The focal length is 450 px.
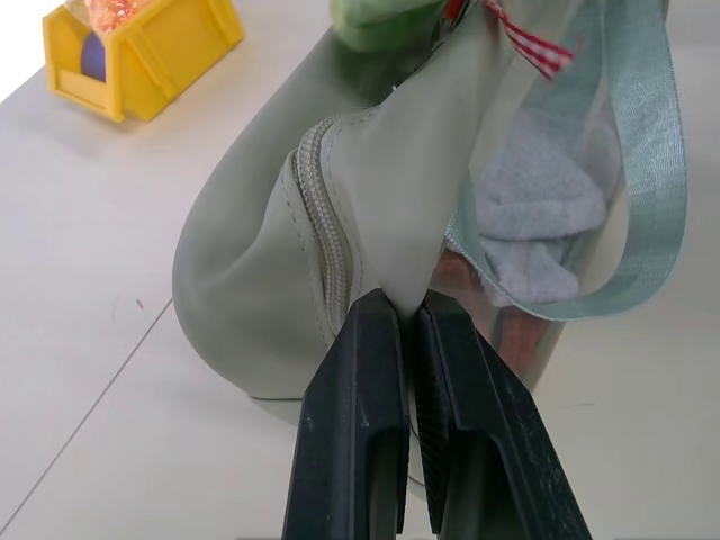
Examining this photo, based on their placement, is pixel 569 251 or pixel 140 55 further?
pixel 140 55

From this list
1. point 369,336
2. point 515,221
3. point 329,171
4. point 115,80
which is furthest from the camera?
point 115,80

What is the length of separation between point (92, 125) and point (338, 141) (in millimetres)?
475

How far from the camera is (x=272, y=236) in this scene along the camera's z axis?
11.0cm

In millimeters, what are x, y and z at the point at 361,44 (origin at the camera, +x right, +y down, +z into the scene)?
(0, -66, 130)

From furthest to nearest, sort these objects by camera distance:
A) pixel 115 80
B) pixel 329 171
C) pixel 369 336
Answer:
pixel 115 80
pixel 329 171
pixel 369 336

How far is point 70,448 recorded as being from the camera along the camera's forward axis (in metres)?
0.27

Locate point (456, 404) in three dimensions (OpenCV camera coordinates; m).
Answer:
(0.013, 0.019, 0.062)

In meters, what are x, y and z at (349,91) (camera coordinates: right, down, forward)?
(-0.004, -0.055, 0.137)

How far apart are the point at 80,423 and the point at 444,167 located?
0.30m

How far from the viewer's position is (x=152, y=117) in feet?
1.42

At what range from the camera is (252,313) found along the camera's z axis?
122mm

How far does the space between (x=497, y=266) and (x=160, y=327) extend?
0.22m

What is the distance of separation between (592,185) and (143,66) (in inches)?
15.51

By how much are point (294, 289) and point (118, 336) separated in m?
0.24

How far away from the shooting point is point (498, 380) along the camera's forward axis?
0.218 ft

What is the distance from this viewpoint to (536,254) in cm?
22.1

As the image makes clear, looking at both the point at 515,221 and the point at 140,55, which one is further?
the point at 140,55

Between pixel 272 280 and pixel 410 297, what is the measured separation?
0.145ft

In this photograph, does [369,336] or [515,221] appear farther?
[515,221]

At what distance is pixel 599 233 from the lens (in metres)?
0.23

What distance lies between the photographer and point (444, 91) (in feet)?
0.32

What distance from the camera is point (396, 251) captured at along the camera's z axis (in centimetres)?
8.8
